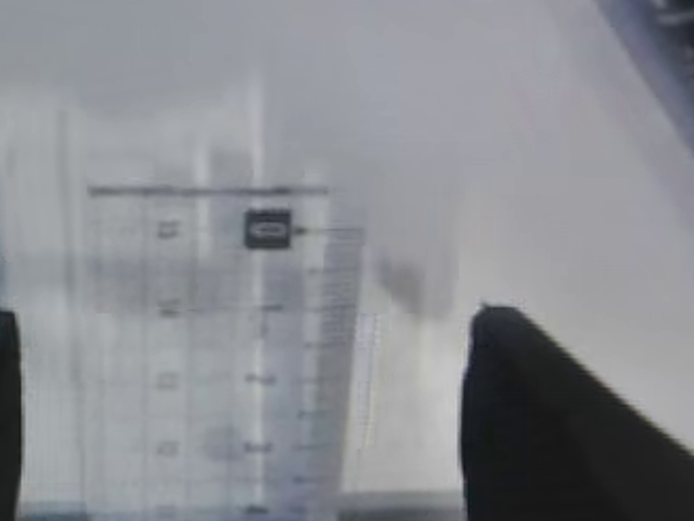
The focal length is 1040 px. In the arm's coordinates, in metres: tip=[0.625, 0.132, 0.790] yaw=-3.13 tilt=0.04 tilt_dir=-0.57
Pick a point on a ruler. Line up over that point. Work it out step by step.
Ruler: pixel (223, 356)
Where the gripper would land: (246, 318)
Gap right in the image ≈ -0.003 m
Gap up in the image ≈ -0.005 m
Image right, in the arm's axes = (cos(yaw), sin(yaw)) = (cos(-3.13), sin(-3.13)) = (-1.000, -0.012)
Image up, in the arm's axes = (-sin(yaw), cos(yaw)) = (0.012, -1.000)
Move = gap right × image right + gap up × image up = -0.003 × (-1.000, -0.012) + (-0.005) × (0.012, -1.000) = (0.003, 0.005) m
Target = tip + move = (0.625, 0.132) + (0.003, 0.005) = (0.628, 0.137) m
Distance to move = √(0.003² + 0.005²) = 0.006 m
Already lined up (within 0.02 m)? 0.006 < 0.02, so yes
